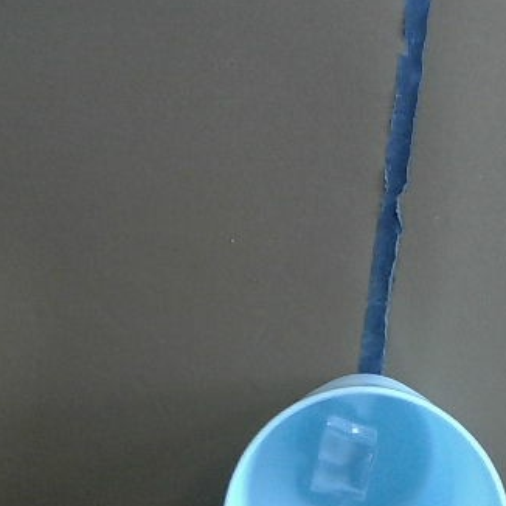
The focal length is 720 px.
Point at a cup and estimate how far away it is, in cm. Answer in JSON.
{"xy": [365, 499], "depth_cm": 26.4}
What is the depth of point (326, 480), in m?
0.263
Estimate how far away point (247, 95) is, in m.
0.279
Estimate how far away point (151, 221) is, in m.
0.280
